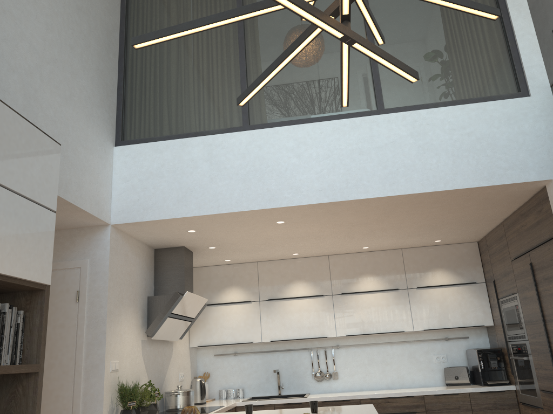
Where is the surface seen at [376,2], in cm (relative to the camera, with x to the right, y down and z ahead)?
(89, -182, 427)

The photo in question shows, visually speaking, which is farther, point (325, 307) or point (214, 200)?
point (325, 307)

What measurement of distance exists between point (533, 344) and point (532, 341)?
0.04 metres

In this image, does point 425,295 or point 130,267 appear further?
point 425,295

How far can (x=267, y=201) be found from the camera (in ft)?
12.5

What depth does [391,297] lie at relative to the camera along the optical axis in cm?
548

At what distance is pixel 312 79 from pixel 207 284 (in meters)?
2.88

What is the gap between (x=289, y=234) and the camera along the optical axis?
182 inches

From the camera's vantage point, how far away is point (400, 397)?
491 centimetres

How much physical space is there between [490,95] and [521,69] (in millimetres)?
329

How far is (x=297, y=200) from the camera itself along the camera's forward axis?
3775 millimetres

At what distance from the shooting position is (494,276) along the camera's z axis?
5086 millimetres

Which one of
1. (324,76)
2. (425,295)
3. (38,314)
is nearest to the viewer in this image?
(38,314)

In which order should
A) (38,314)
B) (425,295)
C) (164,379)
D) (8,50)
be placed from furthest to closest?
(425,295)
(164,379)
(8,50)
(38,314)

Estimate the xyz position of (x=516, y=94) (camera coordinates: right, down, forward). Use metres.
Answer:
(1.91, -0.90, 3.81)

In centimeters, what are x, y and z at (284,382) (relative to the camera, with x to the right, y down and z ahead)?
(10, 208, 566)

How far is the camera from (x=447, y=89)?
12.9 ft

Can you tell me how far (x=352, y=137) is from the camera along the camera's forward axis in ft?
12.7

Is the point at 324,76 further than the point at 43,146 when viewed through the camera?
Yes

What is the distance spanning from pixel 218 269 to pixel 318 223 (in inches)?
77.6

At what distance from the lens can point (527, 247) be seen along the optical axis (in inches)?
163

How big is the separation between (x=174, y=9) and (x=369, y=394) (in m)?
4.30

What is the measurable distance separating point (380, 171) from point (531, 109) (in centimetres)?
126
